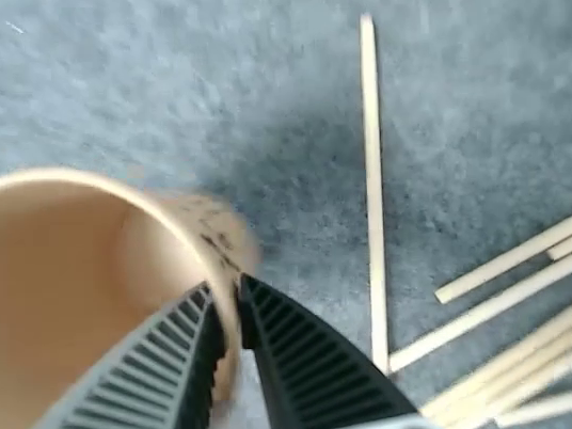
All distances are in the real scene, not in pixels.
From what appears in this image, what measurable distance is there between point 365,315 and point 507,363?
0.055m

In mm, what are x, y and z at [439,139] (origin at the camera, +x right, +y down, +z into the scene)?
(60, -30, 192)

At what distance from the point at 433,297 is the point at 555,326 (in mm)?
44

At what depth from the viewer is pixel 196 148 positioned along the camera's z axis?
212 millimetres

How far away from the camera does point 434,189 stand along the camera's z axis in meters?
0.192

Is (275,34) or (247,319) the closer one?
(247,319)

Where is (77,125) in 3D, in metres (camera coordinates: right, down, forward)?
(-0.097, -0.041, 0.224)

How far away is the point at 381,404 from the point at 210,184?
0.143m

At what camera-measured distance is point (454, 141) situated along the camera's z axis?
0.191 m

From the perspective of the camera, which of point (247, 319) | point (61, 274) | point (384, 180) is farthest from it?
point (384, 180)

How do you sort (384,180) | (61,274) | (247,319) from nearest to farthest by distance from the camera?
(247,319) < (61,274) < (384,180)

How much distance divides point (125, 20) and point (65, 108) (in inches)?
1.92

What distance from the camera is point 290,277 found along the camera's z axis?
20.2 centimetres

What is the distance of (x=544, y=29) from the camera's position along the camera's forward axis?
0.185m

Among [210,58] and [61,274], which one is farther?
[210,58]

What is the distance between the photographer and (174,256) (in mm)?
193

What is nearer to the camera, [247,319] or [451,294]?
[247,319]

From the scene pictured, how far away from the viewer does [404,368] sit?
19.2cm

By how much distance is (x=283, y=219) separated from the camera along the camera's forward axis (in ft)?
0.668

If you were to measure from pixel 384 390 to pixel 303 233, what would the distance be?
0.385ft

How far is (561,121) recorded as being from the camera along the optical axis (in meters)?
0.183

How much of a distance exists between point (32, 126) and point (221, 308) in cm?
16.6

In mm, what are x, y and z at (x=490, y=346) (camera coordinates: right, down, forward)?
(79, 51, 186)
